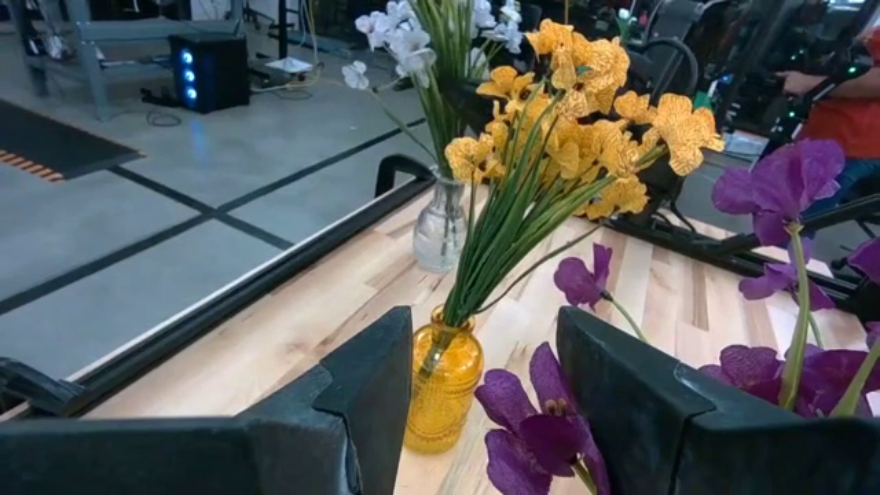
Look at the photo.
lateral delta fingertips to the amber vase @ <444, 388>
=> 11 mm left
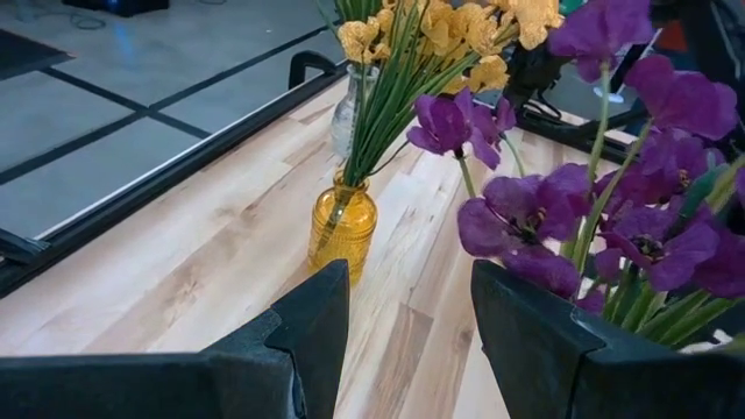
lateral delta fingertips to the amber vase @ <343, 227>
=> 42 mm left
